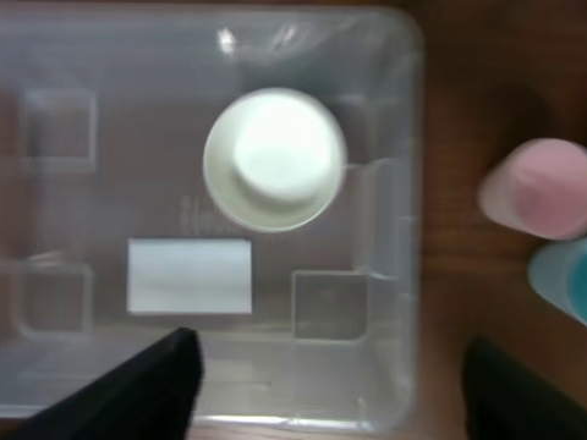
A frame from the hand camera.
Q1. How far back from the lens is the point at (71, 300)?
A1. It's roughly 429 mm from the lens.

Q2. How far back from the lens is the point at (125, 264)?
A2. It's roughly 423 mm from the lens.

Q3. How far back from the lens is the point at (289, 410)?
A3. It's roughly 279 mm from the lens.

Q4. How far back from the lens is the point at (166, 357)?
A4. It's roughly 82 mm from the lens.

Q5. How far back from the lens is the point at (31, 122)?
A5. It's roughly 440 mm from the lens.

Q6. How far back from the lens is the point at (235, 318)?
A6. It's roughly 407 mm from the lens.

